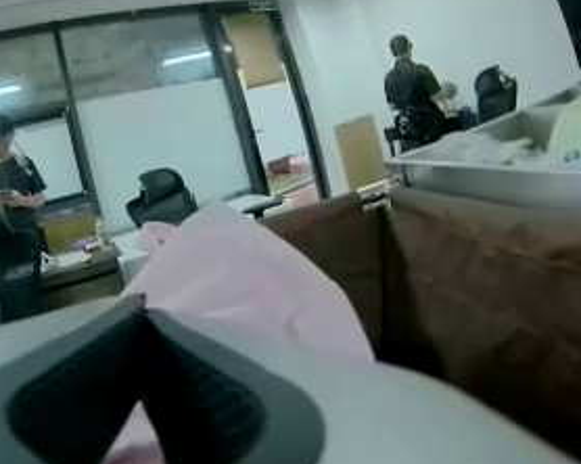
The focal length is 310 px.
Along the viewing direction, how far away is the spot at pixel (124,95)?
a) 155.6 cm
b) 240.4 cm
b)

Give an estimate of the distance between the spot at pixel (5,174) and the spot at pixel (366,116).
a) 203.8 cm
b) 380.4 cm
b)

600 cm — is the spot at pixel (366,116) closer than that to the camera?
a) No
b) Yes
b)

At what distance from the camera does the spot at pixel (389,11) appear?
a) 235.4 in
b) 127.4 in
b)

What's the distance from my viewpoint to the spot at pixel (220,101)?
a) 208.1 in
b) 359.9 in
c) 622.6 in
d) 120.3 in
d)

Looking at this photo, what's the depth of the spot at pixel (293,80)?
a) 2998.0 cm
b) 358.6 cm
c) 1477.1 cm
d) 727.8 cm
b)

